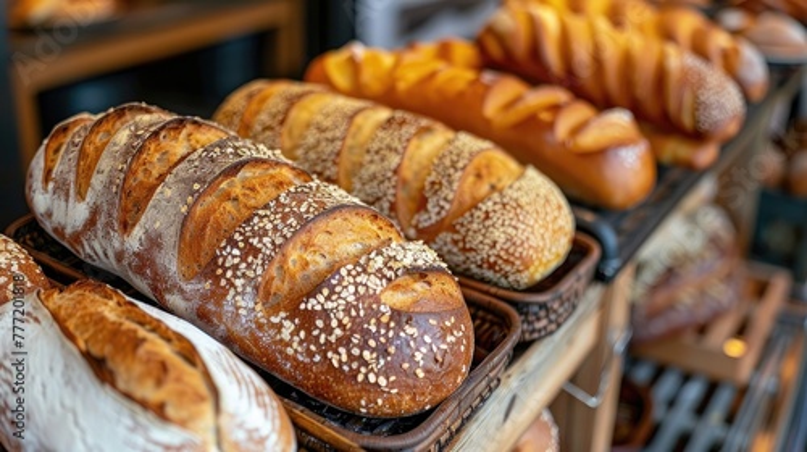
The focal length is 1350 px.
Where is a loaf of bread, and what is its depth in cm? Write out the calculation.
Location: (257, 255)
Endpoints: (44, 142), (467, 372)
Span in pixels = √((467 - 44)² + (372 - 142)²) = 481 px
Actual span ≈ 27.0 cm
Depth = focal length · actual span / span in pixels = 1350 · 27.0 / 481 = 75.8 cm
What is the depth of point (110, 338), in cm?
67.2
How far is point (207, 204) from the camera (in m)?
0.761
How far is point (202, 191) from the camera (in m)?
0.761
